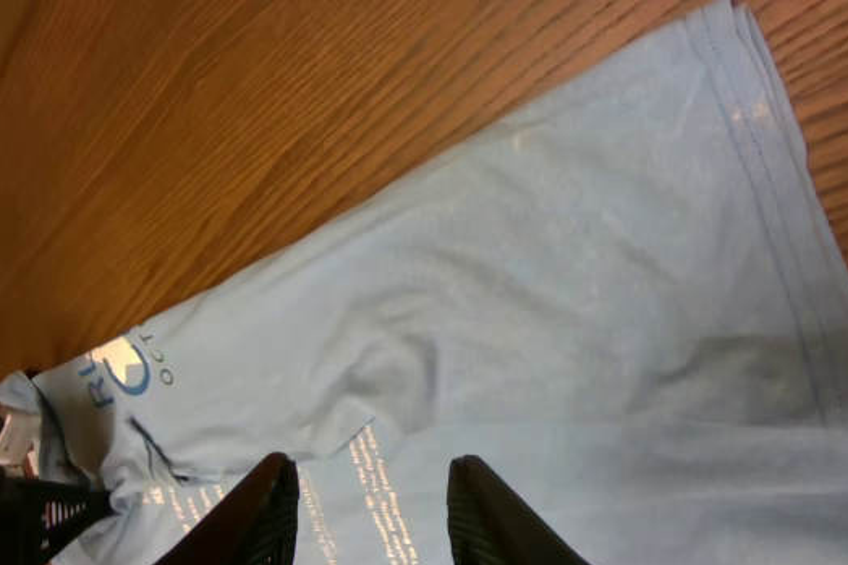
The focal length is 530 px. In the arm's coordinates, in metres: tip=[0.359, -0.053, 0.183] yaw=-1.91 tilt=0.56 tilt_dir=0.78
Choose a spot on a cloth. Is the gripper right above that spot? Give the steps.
Cloth: pixel (572, 314)
Where the gripper would land: (564, 297)
Offset right in the image ~ 0.004 m
Offset up in the image ~ -0.008 m
Image right, in the arm's axes = (cos(yaw), sin(yaw)) = (cos(-1.91), sin(-1.91)) = (-0.333, -0.943)
Image up, in the arm's axes = (-sin(yaw), cos(yaw)) = (0.943, -0.333)
Move = offset right * image right + offset up * image up = 0.004 * (-0.333, -0.943) + (-0.008) * (0.943, -0.333) = (-0.009, -0.001) m
Goal = tip + move = (0.359, -0.053) + (-0.009, -0.001) = (0.350, -0.054) m
Distance to move = sqrt((-0.009)**2 + (-0.001)**2) = 0.009 m
Lined up (within 0.02 m)? 0.009 < 0.02, so yes
